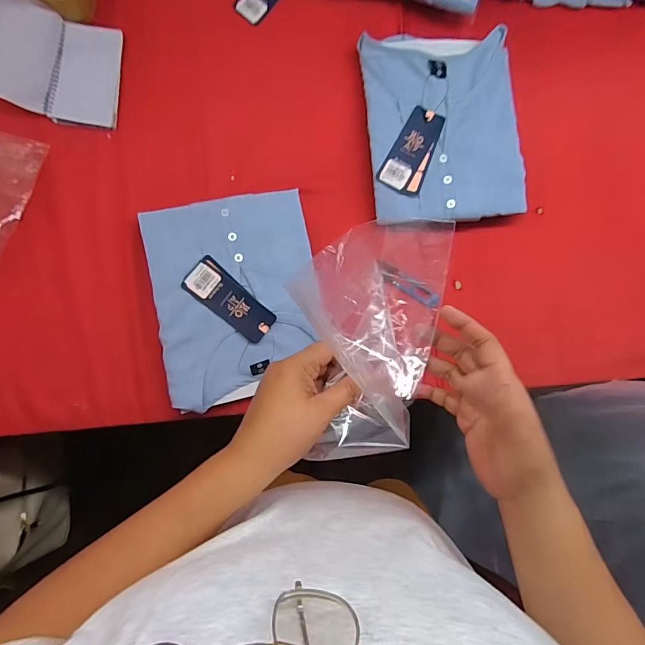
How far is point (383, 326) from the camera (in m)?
0.368
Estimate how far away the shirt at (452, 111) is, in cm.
57.7
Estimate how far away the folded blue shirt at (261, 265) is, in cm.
54.2
